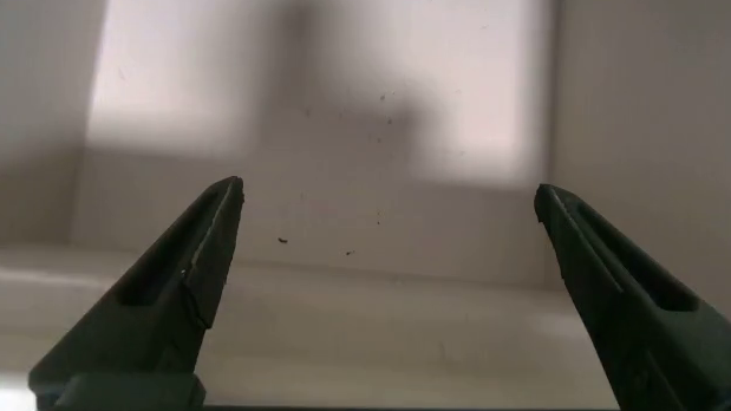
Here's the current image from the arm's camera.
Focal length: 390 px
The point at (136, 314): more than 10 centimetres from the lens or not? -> no
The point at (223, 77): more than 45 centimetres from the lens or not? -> no
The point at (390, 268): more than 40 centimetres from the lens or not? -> no
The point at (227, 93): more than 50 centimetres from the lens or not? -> no
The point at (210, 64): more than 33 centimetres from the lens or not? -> no
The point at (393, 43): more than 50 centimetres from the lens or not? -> no
